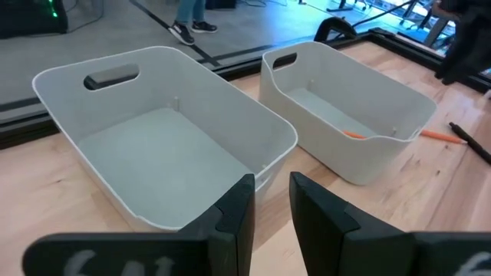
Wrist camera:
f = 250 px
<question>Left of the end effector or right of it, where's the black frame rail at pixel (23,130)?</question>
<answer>left</answer>
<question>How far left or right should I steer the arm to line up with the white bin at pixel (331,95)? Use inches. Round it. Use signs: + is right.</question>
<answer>5</answer>
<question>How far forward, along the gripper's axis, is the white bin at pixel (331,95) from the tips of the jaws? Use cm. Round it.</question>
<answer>29</answer>
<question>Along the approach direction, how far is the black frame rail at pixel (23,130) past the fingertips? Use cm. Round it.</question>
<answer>13</answer>
